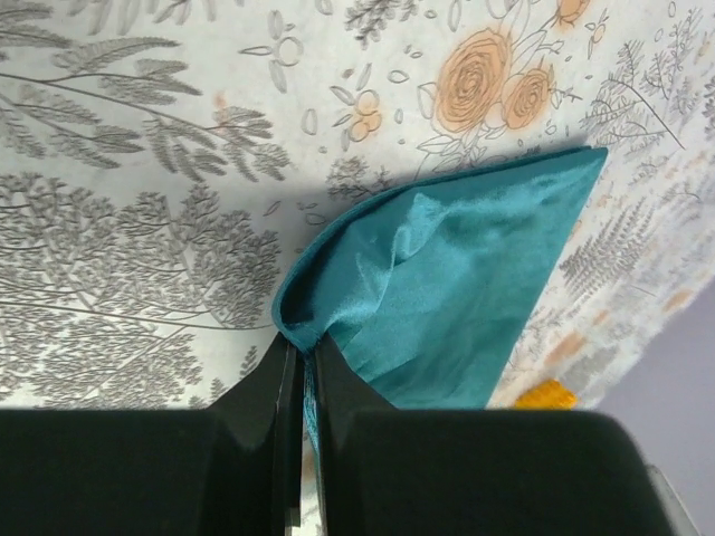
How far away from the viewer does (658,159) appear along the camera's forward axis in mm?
351

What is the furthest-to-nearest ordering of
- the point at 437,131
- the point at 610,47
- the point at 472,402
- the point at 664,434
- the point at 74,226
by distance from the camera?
the point at 664,434, the point at 472,402, the point at 610,47, the point at 437,131, the point at 74,226

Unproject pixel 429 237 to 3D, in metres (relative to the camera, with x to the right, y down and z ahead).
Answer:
(0.031, -0.014, 0.218)

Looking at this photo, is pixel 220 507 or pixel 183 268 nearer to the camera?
pixel 220 507

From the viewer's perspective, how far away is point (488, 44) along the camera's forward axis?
0.605 feet

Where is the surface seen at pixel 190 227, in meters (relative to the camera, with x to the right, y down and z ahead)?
(-0.054, -0.013, 0.150)

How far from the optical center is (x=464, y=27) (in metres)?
0.17

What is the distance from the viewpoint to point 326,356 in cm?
11.3

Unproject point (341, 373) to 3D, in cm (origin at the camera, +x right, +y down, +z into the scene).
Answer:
(-0.4, 2.2, 10.1)

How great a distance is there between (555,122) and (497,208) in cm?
5.2

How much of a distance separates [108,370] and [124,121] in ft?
0.29

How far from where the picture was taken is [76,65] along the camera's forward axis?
0.346 ft

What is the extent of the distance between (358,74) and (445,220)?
0.08 meters

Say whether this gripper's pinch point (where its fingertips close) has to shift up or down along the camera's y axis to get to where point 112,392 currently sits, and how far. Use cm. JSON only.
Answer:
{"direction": "down", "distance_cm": 2.5}

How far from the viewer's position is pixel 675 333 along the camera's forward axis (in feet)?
2.63

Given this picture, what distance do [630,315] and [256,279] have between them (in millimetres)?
529

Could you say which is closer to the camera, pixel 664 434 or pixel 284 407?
pixel 284 407

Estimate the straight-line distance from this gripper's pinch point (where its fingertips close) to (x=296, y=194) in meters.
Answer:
0.05

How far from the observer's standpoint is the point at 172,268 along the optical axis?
0.505ft

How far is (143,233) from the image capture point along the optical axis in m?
0.14

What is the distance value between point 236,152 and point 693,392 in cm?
86.9

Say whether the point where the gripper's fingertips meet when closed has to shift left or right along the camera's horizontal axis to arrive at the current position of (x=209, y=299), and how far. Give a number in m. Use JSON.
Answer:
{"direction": "left", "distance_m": 0.038}

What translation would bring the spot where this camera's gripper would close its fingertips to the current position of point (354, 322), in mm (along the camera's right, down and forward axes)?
(15, -1, 22)

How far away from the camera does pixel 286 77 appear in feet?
0.46

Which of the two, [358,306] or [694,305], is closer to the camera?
[358,306]

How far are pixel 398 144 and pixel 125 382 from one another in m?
0.14

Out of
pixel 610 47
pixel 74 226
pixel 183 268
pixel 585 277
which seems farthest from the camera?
pixel 585 277
